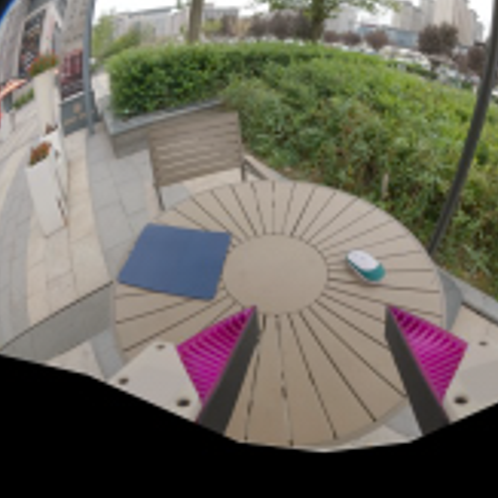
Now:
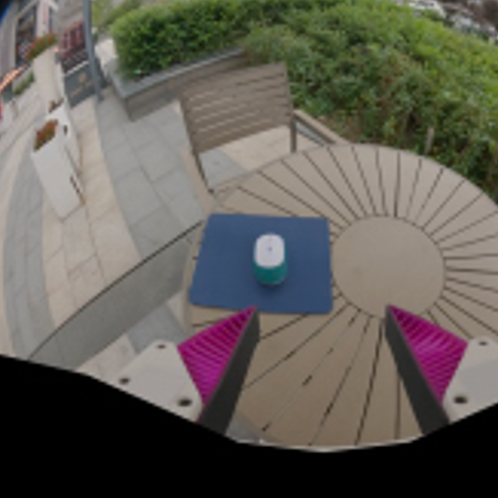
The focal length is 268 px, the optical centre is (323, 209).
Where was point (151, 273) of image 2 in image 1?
hidden
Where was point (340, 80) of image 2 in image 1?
[305, 132]
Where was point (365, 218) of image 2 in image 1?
[263, 235]
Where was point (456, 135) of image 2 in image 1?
[409, 180]
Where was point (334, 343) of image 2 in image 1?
[208, 324]
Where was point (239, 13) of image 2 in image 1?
[222, 64]
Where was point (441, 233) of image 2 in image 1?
[333, 251]
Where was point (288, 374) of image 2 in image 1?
[168, 340]
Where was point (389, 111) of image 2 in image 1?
[347, 160]
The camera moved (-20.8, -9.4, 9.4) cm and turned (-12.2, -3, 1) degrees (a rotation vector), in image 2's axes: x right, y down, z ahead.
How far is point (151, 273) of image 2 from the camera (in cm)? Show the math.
Match in image 1: hidden, so can't triangulate
Depth ≈ 117.0 cm
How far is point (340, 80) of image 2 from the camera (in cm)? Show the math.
Match in image 1: (305, 132)
Lens distortion: too large to triangulate
Depth ≈ 213.8 cm
